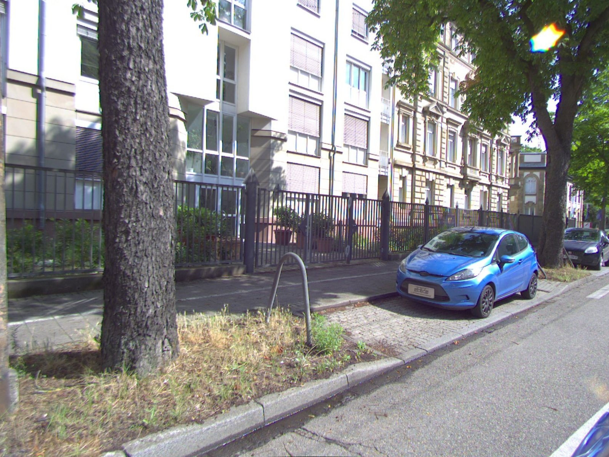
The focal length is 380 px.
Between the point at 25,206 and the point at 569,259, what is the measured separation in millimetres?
15935

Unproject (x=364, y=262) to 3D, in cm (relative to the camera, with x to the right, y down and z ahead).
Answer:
(188, 101, 1177)

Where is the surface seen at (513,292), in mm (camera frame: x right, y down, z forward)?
(4035, 1187, 7205)

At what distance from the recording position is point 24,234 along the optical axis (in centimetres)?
658

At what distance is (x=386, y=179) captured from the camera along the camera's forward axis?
22437mm

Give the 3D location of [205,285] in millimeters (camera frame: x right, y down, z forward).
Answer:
(-1885, 1051, 7271)

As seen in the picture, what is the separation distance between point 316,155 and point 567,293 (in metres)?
12.0

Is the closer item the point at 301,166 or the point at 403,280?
the point at 403,280

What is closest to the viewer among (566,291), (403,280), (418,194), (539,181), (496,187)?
(403,280)

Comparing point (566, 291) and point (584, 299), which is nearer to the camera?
point (584, 299)

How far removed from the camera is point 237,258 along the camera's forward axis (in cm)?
874

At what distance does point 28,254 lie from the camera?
6578 millimetres

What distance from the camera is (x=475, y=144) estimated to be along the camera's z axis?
2999 cm

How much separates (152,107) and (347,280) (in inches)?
239

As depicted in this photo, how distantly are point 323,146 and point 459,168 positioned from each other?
48.7 feet

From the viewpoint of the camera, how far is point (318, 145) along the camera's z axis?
61.0ft

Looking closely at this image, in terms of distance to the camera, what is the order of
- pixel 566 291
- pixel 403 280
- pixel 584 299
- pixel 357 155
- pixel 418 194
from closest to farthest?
pixel 403 280 → pixel 584 299 → pixel 566 291 → pixel 357 155 → pixel 418 194

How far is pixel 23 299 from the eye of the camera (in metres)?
5.88

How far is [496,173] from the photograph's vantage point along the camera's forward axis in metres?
32.8

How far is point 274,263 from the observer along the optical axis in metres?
9.47

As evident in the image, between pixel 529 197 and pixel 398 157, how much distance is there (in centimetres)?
2919

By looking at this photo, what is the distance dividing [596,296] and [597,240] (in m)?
6.90

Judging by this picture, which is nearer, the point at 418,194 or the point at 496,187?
the point at 418,194
